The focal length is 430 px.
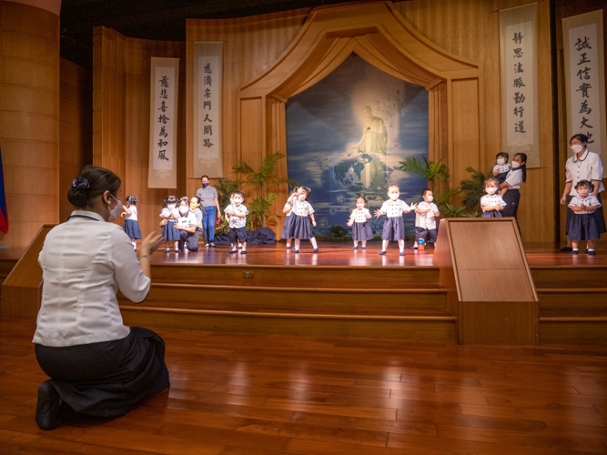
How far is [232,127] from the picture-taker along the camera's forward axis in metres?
9.61

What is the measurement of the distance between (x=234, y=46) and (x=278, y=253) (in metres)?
5.55

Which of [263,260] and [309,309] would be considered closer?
[309,309]

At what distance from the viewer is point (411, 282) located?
13.8 feet

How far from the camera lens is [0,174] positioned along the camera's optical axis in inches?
315

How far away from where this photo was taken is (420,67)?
868 centimetres

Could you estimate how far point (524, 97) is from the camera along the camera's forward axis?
8.03 meters

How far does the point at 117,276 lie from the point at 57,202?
26.8 feet

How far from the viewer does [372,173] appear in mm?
10320

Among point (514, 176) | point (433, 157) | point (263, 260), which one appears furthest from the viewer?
point (433, 157)

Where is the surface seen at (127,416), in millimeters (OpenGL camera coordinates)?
(-829, -891, -2037)

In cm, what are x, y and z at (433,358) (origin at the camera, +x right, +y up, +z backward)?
(87, -87, -288)

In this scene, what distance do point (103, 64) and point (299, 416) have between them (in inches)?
400

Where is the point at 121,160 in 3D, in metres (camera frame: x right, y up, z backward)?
(-4.37, 1.61, -10.37)

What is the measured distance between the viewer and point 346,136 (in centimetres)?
1048

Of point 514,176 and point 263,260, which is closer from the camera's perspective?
point 263,260

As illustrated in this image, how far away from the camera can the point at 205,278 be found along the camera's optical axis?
4.59 metres

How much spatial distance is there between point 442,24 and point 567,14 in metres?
2.37

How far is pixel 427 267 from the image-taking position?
13.7 feet

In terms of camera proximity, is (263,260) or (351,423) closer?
(351,423)

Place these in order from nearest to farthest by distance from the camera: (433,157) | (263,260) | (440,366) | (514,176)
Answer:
(440,366) → (263,260) → (514,176) → (433,157)

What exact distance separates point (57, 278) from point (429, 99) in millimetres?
8648

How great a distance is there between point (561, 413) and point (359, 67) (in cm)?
959
